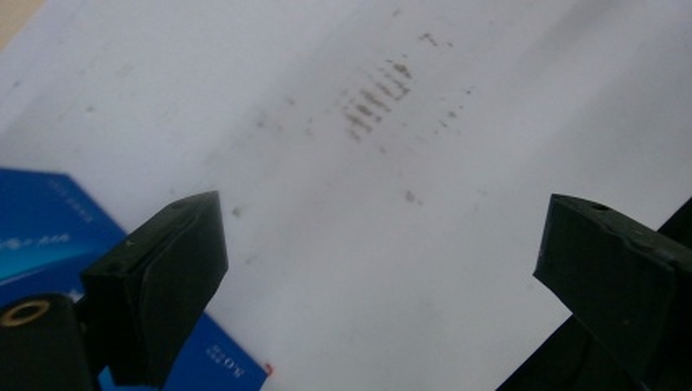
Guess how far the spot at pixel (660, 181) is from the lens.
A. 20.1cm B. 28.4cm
B. 28.4cm
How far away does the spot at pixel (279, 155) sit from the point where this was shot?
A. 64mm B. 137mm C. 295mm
C. 295mm
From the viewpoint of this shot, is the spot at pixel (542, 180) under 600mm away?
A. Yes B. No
A. Yes
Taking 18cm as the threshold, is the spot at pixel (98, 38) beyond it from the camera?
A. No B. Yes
B. Yes
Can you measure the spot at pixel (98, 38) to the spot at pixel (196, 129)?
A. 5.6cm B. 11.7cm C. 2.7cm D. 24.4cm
B. 11.7cm
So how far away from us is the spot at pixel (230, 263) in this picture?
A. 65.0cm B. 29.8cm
B. 29.8cm
